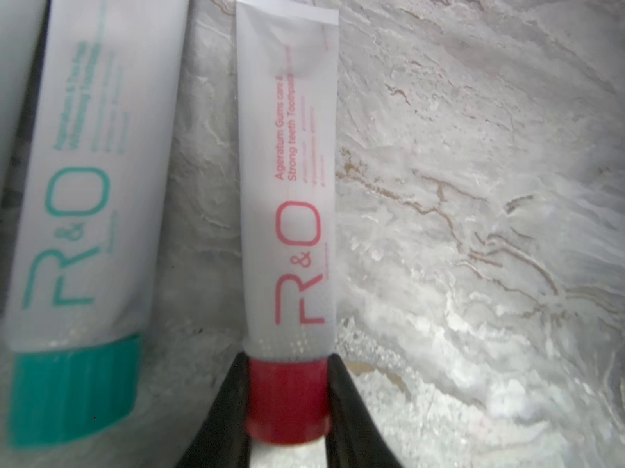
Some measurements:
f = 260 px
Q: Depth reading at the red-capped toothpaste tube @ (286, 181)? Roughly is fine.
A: I'd estimate 9 centimeters.
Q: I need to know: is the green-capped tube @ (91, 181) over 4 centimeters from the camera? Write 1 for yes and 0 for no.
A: 1
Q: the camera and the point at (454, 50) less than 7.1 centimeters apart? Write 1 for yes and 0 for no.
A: 0
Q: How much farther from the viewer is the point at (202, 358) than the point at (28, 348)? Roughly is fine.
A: 4 centimeters, approximately.
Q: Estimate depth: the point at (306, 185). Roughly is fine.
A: About 10 centimeters.
